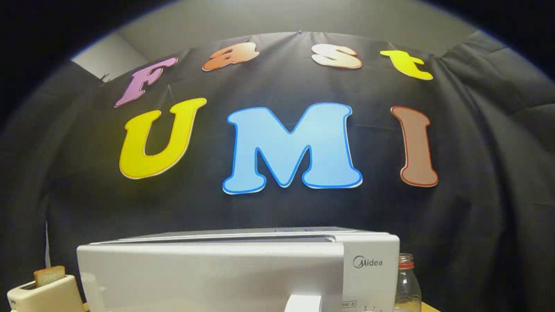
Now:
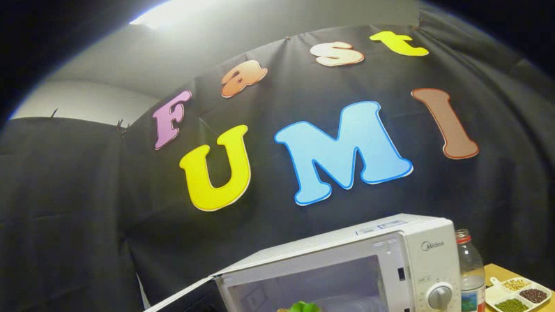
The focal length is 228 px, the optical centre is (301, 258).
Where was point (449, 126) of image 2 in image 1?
[416, 150]
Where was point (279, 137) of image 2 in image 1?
[232, 117]
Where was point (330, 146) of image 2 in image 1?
[280, 139]
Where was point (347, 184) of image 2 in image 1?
[284, 182]
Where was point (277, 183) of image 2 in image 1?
[211, 164]
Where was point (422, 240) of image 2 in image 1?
[357, 254]
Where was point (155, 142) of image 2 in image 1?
[118, 100]
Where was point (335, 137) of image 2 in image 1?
[290, 130]
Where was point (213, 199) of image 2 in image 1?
[140, 166]
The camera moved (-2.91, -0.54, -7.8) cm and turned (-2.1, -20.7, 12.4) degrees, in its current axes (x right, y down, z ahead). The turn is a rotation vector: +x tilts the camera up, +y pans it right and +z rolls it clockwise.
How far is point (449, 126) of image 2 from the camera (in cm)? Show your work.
In image 1: (416, 150)
Lens distortion: too large to triangulate
Depth by eye ≈ 45.4 cm
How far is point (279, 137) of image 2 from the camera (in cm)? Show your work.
In image 1: (232, 117)
Lens distortion: too large to triangulate
Depth by eye ≈ 61.3 cm
